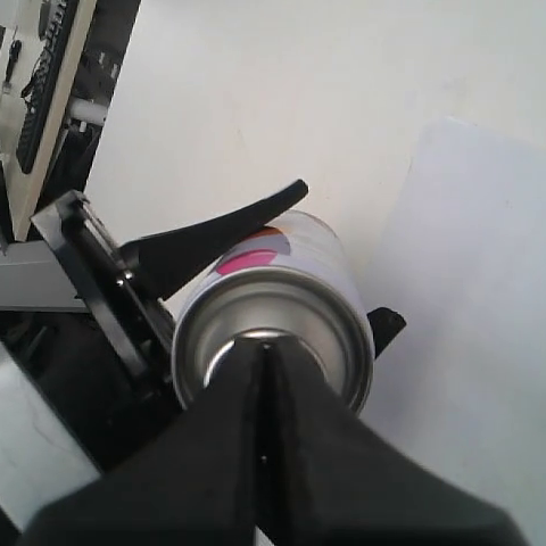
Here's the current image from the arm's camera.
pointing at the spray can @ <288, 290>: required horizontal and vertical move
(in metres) right: 0.006, then up: 0.016
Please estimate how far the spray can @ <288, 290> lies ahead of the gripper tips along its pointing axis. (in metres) 0.025
